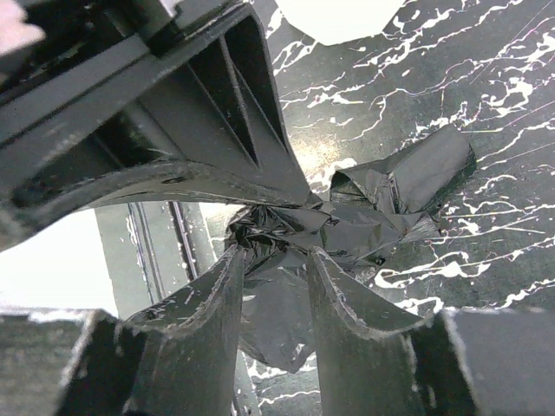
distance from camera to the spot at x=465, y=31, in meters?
0.368 m
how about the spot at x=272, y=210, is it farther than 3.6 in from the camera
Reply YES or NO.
YES
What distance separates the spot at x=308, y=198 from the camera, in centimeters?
15.7 cm
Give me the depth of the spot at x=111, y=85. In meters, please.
0.067 m
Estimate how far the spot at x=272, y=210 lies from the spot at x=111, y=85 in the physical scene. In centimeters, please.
9.2 cm
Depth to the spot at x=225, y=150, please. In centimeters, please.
10.9 cm
